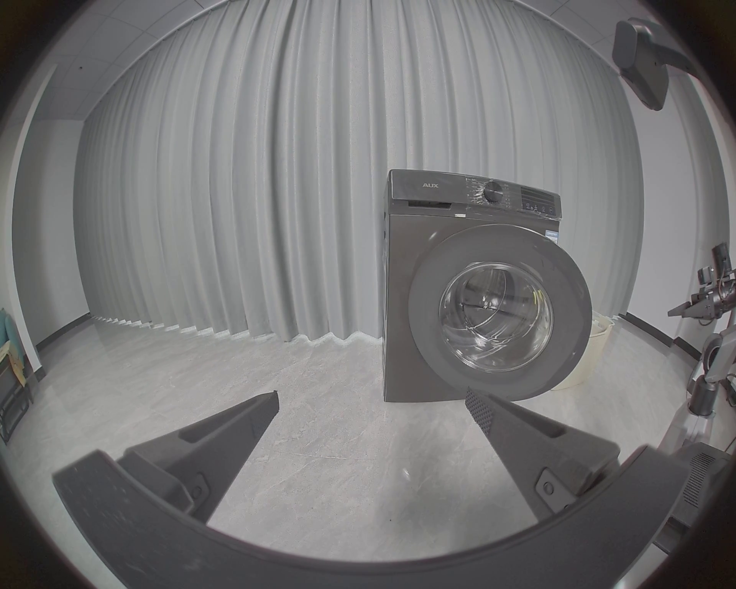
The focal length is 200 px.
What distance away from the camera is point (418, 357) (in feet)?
2.189

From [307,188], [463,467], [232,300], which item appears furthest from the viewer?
[232,300]

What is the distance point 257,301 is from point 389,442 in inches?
42.16

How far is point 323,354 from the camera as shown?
1111mm

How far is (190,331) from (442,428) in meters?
1.806

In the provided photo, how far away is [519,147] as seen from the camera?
33.04 inches

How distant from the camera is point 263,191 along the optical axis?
92.4cm

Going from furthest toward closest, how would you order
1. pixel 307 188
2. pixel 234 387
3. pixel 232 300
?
pixel 232 300, pixel 307 188, pixel 234 387

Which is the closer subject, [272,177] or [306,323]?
[272,177]

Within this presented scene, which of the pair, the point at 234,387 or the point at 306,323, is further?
the point at 306,323

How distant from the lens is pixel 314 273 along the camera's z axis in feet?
3.715

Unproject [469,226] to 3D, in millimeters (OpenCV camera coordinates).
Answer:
(292, -194, 512)

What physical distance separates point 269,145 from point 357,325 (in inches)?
46.15

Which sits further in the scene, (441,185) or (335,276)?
(335,276)

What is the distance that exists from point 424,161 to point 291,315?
47.01 inches

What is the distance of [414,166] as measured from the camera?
88.5 cm

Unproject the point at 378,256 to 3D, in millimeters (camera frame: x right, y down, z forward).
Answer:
(66, -205, 1061)

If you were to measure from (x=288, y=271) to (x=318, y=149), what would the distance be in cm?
69.8

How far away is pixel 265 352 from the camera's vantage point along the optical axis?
1097 mm

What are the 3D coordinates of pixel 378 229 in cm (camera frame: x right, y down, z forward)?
(6.4, -33.6, 101.1)

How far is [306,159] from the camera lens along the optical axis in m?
0.906

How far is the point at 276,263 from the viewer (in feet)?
3.489

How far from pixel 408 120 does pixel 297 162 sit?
0.612m
